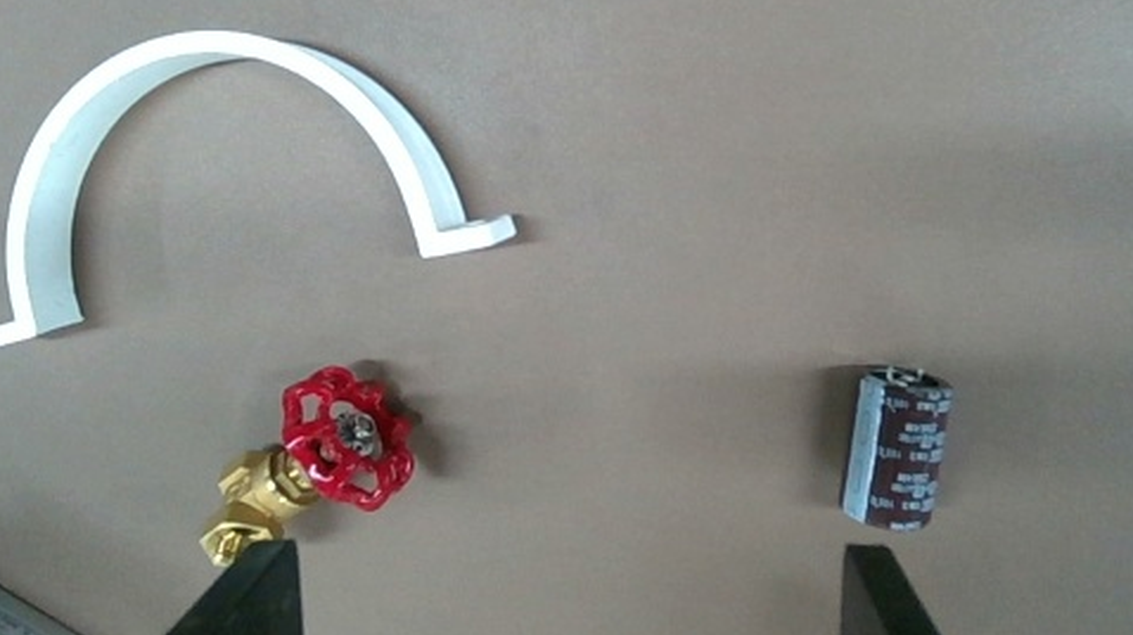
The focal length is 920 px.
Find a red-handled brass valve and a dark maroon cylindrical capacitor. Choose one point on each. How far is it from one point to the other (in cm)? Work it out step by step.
Red-handled brass valve: pixel (344, 451), depth ~ 29.7 cm
Dark maroon cylindrical capacitor: pixel (901, 403), depth ~ 28.3 cm
Difference in the image plane ~ 17.7 cm
Depth difference = 29.7 - 28.3 = 1.4 cm
Straight-line distance = sqrt(difference in the image plane**2 + depth difference**2) = sqrt(17.7**2 + 1.4**2) = 17.8 cm
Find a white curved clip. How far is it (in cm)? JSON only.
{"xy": [39, 231], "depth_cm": 33.0}
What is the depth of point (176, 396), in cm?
34.8
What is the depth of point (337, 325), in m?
0.34
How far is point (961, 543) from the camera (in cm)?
31.6
